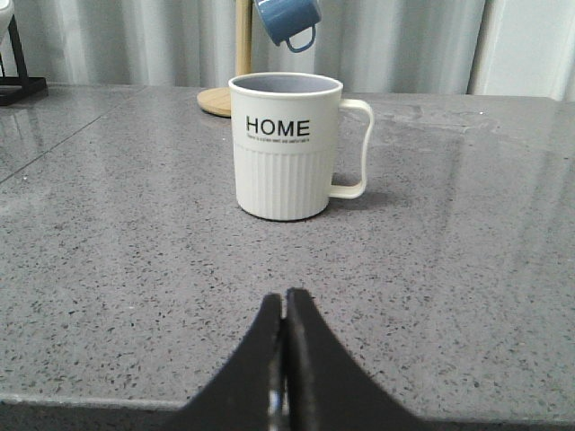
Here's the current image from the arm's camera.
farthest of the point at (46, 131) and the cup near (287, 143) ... The point at (46, 131)
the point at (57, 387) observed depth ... 19.5 cm
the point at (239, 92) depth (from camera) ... 30.3 cm
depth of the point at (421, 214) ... 35.4 cm
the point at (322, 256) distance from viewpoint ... 29.5 cm
